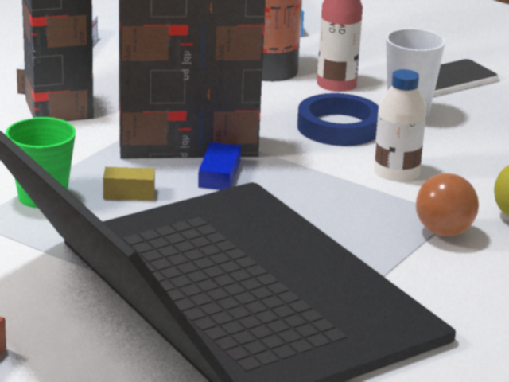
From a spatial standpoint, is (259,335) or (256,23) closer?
(259,335)

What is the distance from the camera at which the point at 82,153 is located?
1.718 meters

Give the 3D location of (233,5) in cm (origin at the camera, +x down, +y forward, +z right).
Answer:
(-20.4, 163.4, -2.3)

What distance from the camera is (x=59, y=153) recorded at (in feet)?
5.123

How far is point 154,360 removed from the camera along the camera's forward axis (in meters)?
1.349

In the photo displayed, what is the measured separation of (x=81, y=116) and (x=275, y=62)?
0.275 metres

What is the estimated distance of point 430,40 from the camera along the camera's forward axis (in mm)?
1833

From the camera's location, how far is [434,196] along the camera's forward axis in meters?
1.539

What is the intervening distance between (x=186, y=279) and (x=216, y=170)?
223mm

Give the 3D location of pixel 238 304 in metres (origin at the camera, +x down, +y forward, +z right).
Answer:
(0.108, 1.413, -0.015)

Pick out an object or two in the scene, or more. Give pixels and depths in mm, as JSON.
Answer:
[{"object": "block", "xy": [129, 183], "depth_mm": 1609}, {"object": "ball", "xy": [447, 204], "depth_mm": 1534}]

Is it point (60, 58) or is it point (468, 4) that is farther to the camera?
point (468, 4)

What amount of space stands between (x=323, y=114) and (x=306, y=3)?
39.5cm

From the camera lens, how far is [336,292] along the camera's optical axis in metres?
1.442

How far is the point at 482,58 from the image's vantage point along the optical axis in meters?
2.025

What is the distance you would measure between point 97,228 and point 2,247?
379 mm

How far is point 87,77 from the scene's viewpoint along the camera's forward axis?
5.826 feet

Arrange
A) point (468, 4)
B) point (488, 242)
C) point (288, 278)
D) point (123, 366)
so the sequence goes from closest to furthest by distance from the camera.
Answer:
point (123, 366) < point (288, 278) < point (488, 242) < point (468, 4)
